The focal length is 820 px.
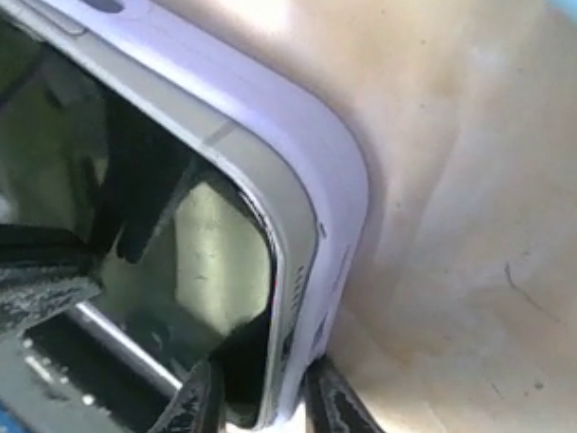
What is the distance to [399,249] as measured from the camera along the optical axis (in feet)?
0.39

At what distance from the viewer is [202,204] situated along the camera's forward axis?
0.385 feet

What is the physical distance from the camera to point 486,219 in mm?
104

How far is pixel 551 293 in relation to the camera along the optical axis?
0.10 meters

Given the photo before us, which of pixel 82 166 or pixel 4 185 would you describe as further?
pixel 4 185

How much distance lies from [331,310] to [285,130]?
0.03 metres

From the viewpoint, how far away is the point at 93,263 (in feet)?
0.48

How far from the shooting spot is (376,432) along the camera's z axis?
10.4 cm

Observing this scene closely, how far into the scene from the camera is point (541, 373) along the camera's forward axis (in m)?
0.11

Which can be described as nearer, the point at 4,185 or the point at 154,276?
the point at 154,276

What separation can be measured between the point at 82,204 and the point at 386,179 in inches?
2.30

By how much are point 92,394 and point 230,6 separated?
0.490ft

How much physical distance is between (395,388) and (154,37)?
2.68 inches

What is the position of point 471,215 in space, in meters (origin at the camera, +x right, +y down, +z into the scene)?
(0.024, 0.000, 0.105)

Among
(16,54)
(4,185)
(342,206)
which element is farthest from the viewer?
(4,185)

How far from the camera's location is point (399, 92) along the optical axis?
103 mm

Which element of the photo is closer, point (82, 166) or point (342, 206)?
point (342, 206)

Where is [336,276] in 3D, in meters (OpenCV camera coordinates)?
(0.007, 0.009, 0.117)

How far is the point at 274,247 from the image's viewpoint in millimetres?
107

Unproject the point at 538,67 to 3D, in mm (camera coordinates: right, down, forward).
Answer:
(27, -16, 88)

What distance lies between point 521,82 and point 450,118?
1.1cm

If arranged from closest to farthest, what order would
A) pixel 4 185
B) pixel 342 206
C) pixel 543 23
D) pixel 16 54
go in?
pixel 543 23
pixel 342 206
pixel 16 54
pixel 4 185

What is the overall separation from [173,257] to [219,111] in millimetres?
31
